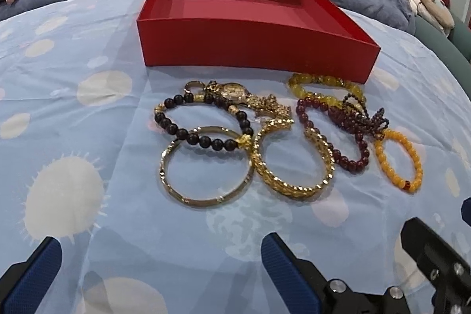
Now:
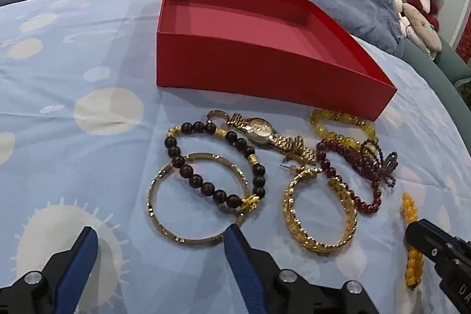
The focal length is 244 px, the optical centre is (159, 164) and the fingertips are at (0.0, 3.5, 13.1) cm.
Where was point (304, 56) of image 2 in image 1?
[281, 24]
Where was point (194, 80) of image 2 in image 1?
[179, 58]
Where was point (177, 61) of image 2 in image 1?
[161, 43]
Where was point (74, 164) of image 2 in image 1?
[73, 128]
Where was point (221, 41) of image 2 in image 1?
[199, 21]
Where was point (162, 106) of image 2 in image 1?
[148, 81]
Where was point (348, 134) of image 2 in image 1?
[329, 93]
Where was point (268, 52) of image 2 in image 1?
[245, 25]
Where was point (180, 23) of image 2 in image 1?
[174, 13]
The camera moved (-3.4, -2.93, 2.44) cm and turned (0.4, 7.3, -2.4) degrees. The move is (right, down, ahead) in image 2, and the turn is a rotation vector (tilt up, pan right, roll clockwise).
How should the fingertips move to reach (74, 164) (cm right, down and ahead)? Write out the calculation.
Same point in image 1: (73, 128)
Lens distortion: small
Corrected for the turn = (73, 128) rotated by (-0.4, -7.3, 2.4) degrees = (38, 123)
Shift in y = 123 − 164 = -41 px
Pixels from centre = 123 − 164 = -41 px
Depth = (focal length × move down − pixels from centre × move ahead) / shift = (244 × (-2.93) − (-41) × 2.44) / (-41) = (-714.92 − (-100.04)) / (-41) = -614.88 / (-41) = 15.0 cm
Right of the camera ≈ -5.5 cm
Down from the camera ≈ 0.0 cm
From the fingertips = (right, down, depth) − fingertips = (-5.5, 0.0, 15.0) − (0.0, 3.5, 13.1) = (-5.5, -3.5, 1.9) cm
If I closed now, would that point be between the fingertips? no
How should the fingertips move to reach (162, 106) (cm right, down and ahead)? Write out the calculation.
Same point in image 1: (148, 81)
Lens distortion: small
Corrected for the turn = (148, 81) rotated by (-0.4, -7.3, 2.4) degrees = (120, 81)
Shift in x = 120 − 162 = -42 px
Pixels from centre = 120 − 159 = -39 px
Depth = (focal length × move right − pixels from centre × move ahead) / shift = (244 × (-3.4) − (-39) × 2.44) / (-42) = (-829.6 − (-95.16)) / (-42) = -734.44 / (-42) = 17.5 cm
Right of the camera = (x − centre x) × depth / focal length = (162 − 159) × 17.5 / 244 = 0.2 cm
Down from the camera = (y − centre y) × depth / focal length = (106 − 164) × 17.5 / 244 = -4.2 cm
From the fingertips = (right, down, depth) − fingertips = (0.2, -4.2, 17.5) − (0.0, 3.5, 13.1) = (0.2, -7.7, 4.4) cm
If I closed now, would that point be between the fingertips? no
